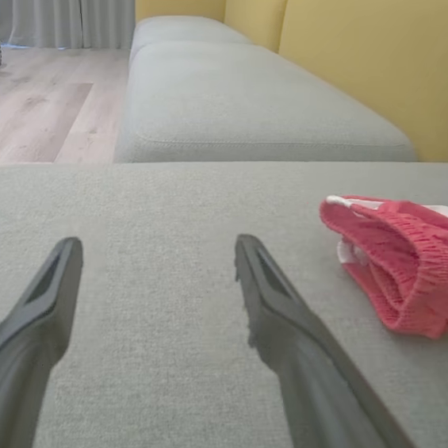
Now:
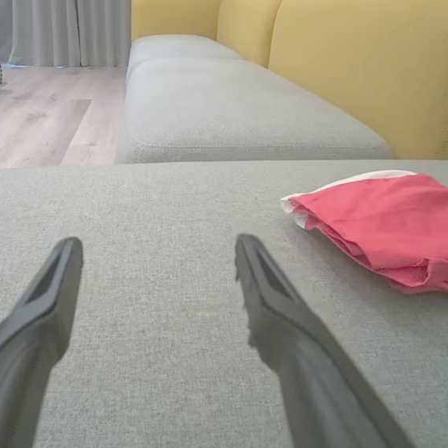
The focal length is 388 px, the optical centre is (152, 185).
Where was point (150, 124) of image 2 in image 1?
[152, 116]
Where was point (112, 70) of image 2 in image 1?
[115, 52]
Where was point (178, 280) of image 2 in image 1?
[182, 326]
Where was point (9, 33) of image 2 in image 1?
[9, 12]
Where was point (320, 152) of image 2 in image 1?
[338, 151]
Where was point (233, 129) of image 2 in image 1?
[243, 124]
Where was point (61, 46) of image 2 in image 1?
[63, 26]
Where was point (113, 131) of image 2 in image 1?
[115, 117]
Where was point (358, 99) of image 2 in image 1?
[378, 91]
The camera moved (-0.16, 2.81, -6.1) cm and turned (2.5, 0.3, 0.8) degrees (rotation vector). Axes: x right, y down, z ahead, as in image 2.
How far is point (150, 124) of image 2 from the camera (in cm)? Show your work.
Same point in image 1: (152, 116)
Lens distortion: small
Without the rotation = (152, 116) rotated by (-2.5, -0.3, -0.8) degrees = (149, 133)
Parallax in y = 133 − 124 = 9 px, too small to triangulate
Estimated depth ≈ 82.3 cm
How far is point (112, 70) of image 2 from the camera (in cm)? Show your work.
Same point in image 1: (115, 52)
Lens distortion: small
Without the rotation = (115, 52) rotated by (-2.5, -0.3, -0.8) degrees = (112, 71)
Parallax in y = 71 − 70 = 1 px, too small to triangulate
Estimated depth ≈ 352.8 cm
